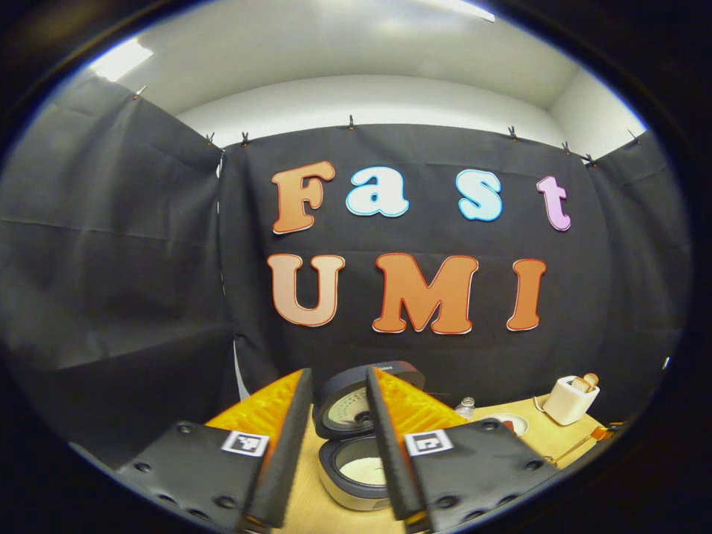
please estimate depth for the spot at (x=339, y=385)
35.5 cm
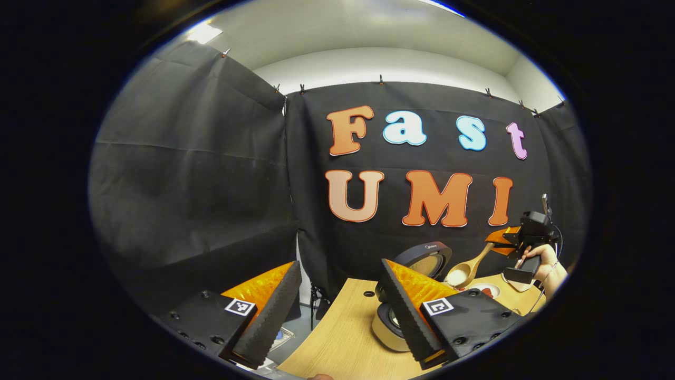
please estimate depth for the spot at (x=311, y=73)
98.3 cm
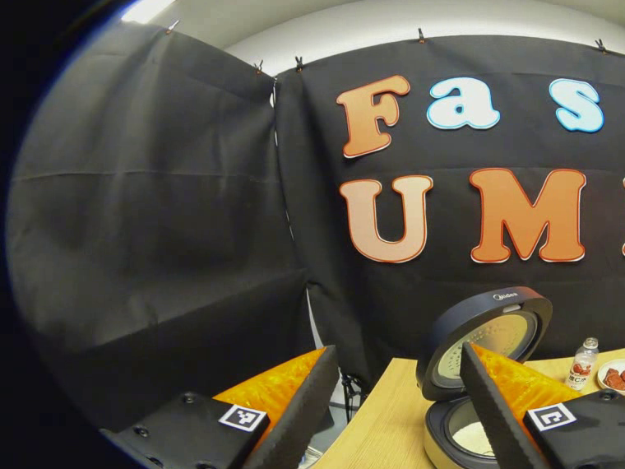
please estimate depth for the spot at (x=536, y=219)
53.4 cm
